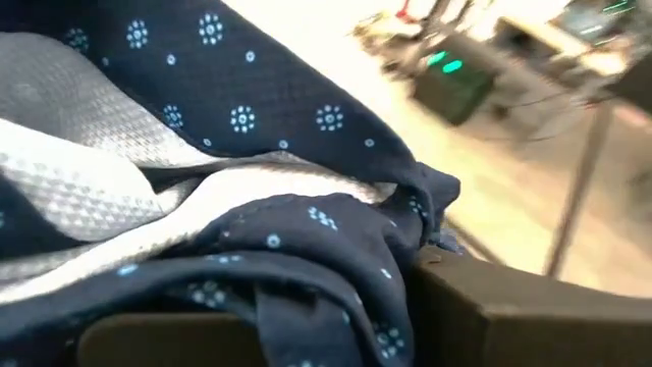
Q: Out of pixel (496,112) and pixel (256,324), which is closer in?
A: pixel (256,324)
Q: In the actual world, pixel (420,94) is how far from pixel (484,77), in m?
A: 0.41 m
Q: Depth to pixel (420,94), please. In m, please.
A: 2.26 m
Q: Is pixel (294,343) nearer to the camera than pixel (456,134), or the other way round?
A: pixel (294,343)
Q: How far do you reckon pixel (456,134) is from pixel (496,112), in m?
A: 0.48 m
